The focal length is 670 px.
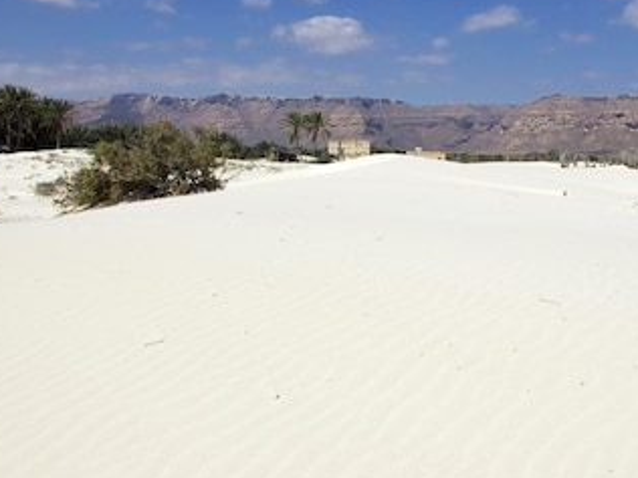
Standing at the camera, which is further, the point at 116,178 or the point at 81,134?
the point at 81,134

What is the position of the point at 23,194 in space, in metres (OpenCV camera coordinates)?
(-10.26, -1.63, 25.27)

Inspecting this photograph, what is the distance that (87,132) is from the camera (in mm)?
59897

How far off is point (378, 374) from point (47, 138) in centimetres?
5417

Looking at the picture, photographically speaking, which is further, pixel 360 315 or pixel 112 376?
pixel 360 315

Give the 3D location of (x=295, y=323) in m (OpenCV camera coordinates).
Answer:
(-0.17, 0.68, 5.60)

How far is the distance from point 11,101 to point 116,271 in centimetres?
4768

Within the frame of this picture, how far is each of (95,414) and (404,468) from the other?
1.89 m

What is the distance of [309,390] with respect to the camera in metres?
4.38

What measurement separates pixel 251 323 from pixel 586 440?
287 cm

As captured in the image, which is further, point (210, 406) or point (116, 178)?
point (116, 178)

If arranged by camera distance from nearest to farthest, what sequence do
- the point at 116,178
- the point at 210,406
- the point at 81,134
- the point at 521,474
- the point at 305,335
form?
the point at 521,474 → the point at 210,406 → the point at 305,335 → the point at 116,178 → the point at 81,134

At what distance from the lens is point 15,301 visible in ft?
22.0

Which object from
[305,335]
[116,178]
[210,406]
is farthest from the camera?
[116,178]

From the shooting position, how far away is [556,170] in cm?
3398

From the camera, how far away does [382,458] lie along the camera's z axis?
11.7 feet

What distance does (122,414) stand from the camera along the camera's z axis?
4.21 m

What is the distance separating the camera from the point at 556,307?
5.84m

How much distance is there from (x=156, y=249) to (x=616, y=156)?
1572 inches

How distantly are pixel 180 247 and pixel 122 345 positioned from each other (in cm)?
357

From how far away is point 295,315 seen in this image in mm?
5787

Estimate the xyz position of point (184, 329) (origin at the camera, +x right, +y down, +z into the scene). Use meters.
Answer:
(-1.03, 0.70, 5.55)

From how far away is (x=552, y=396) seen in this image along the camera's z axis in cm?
412
